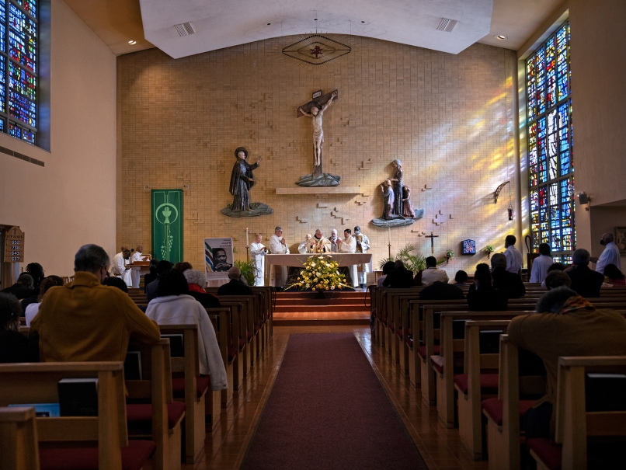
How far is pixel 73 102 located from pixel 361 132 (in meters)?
6.53

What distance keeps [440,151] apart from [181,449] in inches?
485

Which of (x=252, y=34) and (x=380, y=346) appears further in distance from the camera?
(x=252, y=34)

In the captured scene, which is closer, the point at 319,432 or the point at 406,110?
the point at 319,432

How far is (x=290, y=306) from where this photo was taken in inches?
448

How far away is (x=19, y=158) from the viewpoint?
33.6 feet

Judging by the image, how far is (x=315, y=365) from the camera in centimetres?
617

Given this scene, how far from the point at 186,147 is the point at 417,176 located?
5635mm

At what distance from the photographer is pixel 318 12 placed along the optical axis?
44.6 feet

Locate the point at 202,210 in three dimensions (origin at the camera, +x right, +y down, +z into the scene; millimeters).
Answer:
(-2672, -600, 14633)

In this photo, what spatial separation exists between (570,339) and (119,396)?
1686mm

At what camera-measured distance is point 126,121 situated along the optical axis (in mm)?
14828

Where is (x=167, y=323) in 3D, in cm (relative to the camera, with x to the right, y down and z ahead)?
(-88, 53, 365)

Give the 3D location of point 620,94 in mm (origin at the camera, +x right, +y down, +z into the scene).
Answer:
(5040, -2306, 9945)

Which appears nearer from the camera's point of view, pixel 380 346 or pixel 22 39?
pixel 380 346

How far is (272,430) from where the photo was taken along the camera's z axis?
12.8 ft

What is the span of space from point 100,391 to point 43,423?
23 centimetres

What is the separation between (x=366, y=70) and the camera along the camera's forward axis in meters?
14.8

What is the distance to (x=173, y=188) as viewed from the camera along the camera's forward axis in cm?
1467

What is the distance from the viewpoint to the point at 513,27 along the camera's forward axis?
1344 cm

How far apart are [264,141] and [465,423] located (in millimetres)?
11924

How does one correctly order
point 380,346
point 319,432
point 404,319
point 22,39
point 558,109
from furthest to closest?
point 558,109 → point 22,39 → point 380,346 → point 404,319 → point 319,432

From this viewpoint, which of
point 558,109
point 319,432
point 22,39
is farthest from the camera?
point 558,109
